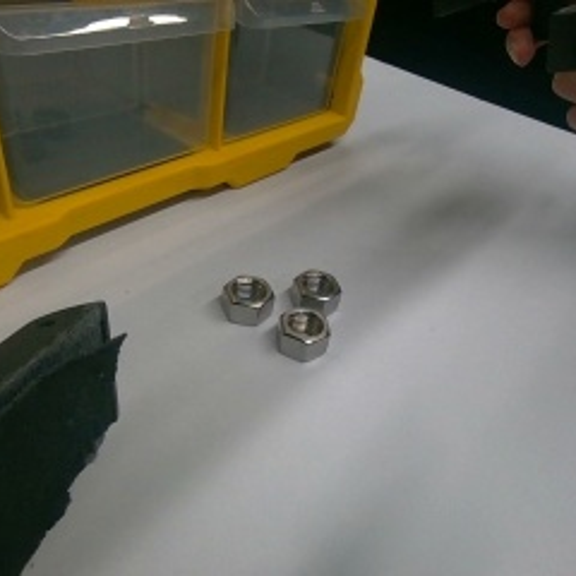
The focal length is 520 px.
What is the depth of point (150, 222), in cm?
27.7
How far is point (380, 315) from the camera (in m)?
0.26
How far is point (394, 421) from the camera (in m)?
0.21
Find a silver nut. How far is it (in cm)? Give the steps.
Location: (315, 284)
Edges: (295, 284), (339, 296)
Size in pixels = sqrt((339 - 295)^2 + (296 - 284)^2) = 46 px
Actual size ≈ 2.1 cm
Depth = focal length * actual size / size in pixels = 520 * 2.1 / 46 = 23.7 cm
